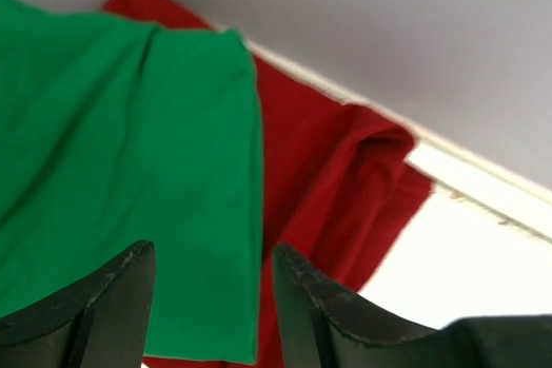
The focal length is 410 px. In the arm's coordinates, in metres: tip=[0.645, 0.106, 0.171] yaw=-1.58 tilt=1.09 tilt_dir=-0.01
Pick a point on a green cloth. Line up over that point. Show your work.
Green cloth: at (69, 138)
Where the gripper would land: (222, 265)
Gap right in the picture ≈ -0.093 m
Gap up in the picture ≈ 0.076 m
Picture right, in the arm's axes = (cos(yaw), sin(yaw)) = (cos(-1.58), sin(-1.58)) = (-0.009, -1.000)
Picture up, in the arm's axes = (-sin(yaw), cos(yaw)) = (1.000, -0.009)
Move = gap right × picture right + gap up × picture up = -0.093 × (-0.009, -1.000) + 0.076 × (1.000, -0.009) = (0.077, 0.092) m
Goal = tip + move = (0.645, 0.106) + (0.077, 0.092) = (0.722, 0.198) m
Distance to move = √(0.077² + 0.092²) = 0.120 m
Lined up already (within 0.02 m)? 0.120 ≥ 0.02, so no
